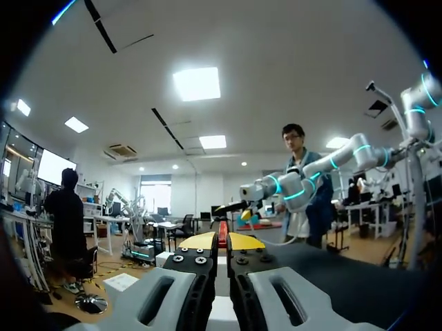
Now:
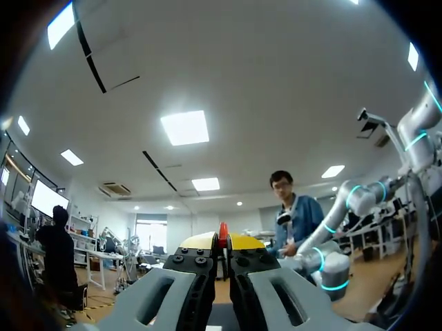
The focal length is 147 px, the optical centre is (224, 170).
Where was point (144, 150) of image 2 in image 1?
[153, 107]
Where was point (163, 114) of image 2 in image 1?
[175, 71]
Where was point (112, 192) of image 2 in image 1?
[118, 155]
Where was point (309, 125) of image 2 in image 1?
[319, 92]
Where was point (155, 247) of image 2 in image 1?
[159, 209]
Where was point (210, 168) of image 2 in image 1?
[218, 125]
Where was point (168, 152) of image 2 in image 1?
[177, 108]
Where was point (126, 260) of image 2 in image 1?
[132, 220]
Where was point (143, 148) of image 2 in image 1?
[153, 105]
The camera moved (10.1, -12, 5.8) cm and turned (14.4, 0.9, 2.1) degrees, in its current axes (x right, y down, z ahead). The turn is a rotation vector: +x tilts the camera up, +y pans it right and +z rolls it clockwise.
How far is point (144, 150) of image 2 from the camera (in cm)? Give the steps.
Match in image 1: (153, 107)
Lens distortion: too large to triangulate
Estimated depth ≈ 224.5 cm
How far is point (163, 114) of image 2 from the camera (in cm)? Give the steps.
Match in image 1: (175, 71)
Lens distortion: too large to triangulate
Estimated depth ≈ 168.7 cm
